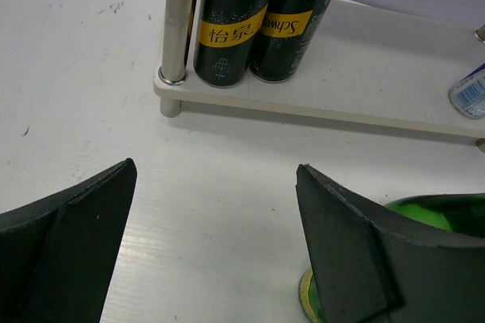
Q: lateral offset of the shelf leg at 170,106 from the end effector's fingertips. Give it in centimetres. Left by 6.1 cm
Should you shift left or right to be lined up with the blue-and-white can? Right
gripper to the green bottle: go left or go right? Right
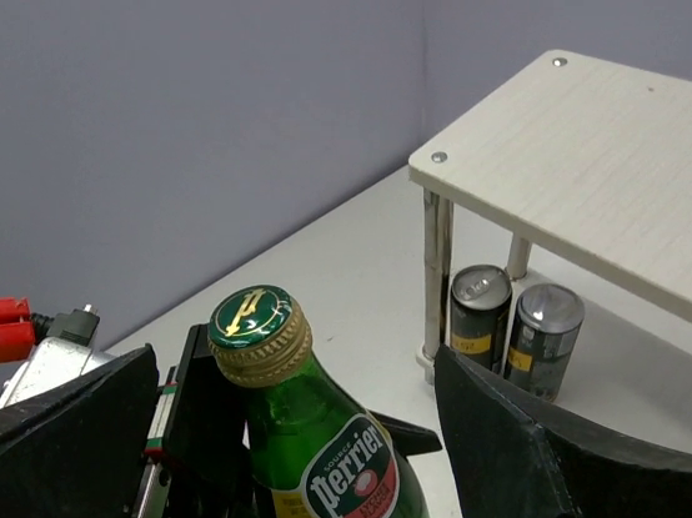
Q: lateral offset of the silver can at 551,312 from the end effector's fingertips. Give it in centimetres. Right by 21.4 cm
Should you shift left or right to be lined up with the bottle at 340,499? Right
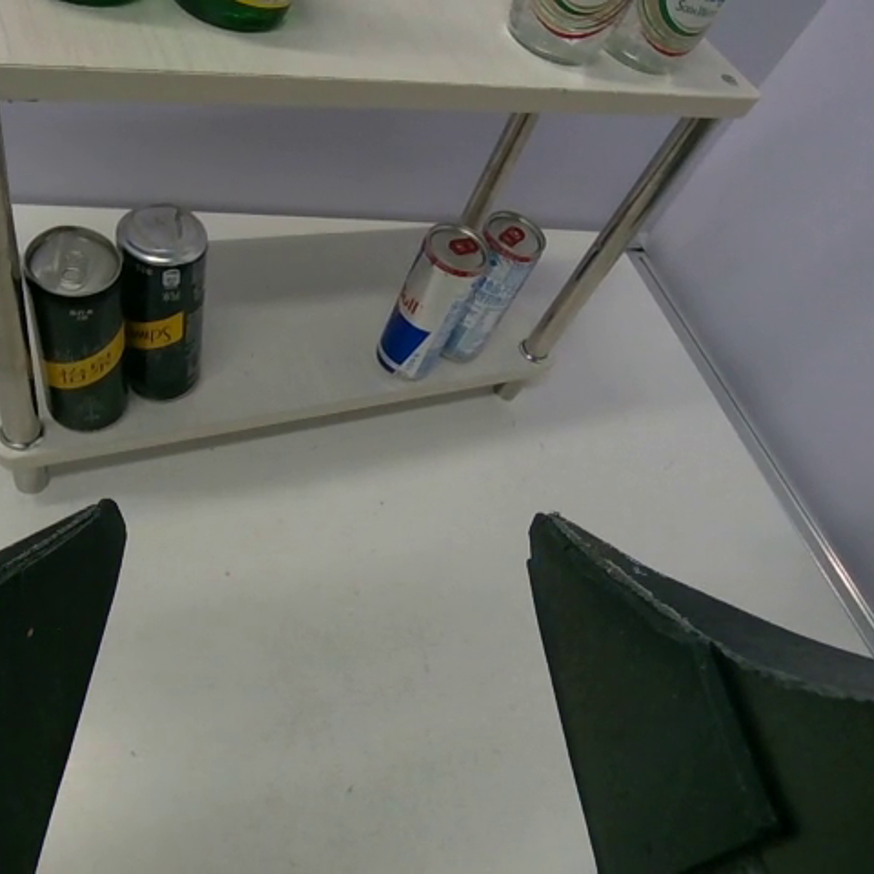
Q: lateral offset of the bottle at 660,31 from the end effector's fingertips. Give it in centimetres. Right by 18.1 cm
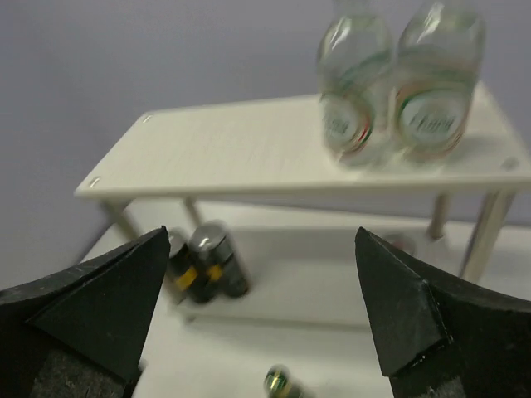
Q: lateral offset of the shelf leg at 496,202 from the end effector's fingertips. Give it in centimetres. Right by 20.6 cm
